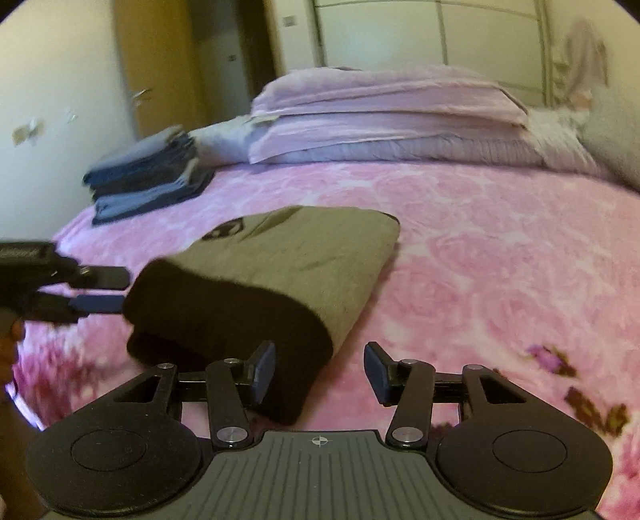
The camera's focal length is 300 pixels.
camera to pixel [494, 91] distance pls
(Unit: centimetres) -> I'd estimate 53.4 centimetres.
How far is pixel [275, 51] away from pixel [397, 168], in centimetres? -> roughly 193.1 centimetres
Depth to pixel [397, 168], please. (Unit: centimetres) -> I'd estimate 65.7 centimetres.
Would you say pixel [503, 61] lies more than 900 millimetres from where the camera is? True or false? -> true
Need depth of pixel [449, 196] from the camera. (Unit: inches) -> About 19.8 inches.
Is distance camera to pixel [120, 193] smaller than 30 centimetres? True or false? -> false
